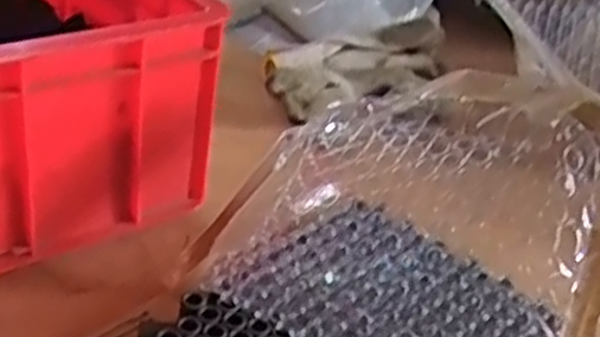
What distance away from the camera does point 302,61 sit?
0.786 meters

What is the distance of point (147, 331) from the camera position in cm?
49.6

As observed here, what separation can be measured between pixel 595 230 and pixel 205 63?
0.253 meters

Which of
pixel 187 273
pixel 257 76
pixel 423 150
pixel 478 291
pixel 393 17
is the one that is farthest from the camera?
pixel 393 17

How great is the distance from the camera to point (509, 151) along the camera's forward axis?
0.458m

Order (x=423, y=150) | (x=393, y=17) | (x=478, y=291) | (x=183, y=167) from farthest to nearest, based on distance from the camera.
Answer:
1. (x=393, y=17)
2. (x=183, y=167)
3. (x=423, y=150)
4. (x=478, y=291)

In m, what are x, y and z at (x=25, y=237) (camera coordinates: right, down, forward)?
(-0.163, 0.041, 0.533)

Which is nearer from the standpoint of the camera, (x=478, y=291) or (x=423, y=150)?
(x=478, y=291)

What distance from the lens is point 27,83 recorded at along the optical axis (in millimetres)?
480

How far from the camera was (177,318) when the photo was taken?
503 mm

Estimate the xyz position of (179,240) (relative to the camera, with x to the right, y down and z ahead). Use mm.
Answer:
(-79, 47, 591)

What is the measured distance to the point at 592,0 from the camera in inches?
38.95

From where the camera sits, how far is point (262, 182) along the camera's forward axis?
1.817ft

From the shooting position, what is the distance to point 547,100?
0.462 m

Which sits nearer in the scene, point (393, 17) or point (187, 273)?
point (187, 273)

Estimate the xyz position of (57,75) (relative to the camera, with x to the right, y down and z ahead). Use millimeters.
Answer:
(-131, -50, 487)

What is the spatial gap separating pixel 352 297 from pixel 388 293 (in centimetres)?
2.2

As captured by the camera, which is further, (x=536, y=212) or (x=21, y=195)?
(x=21, y=195)

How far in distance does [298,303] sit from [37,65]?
18.9 centimetres

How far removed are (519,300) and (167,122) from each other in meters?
0.261

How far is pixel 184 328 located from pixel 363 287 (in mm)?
103

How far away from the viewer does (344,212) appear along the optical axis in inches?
18.68

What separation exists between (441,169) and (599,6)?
2.000ft
